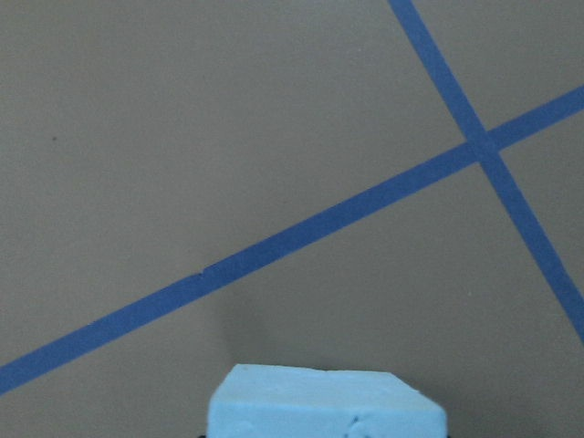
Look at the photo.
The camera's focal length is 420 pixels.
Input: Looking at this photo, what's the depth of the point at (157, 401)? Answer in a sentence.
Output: The range from the camera to the point at (157, 401) is 6.5 inches.
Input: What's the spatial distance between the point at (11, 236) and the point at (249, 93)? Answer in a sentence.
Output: The direct distance between the point at (11, 236) and the point at (249, 93) works out to 4.5 inches.
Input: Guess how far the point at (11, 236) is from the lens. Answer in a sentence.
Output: The point at (11, 236) sits 6.8 inches from the camera.
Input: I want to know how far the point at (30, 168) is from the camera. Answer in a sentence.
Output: The photo places the point at (30, 168) at a depth of 7.0 inches.
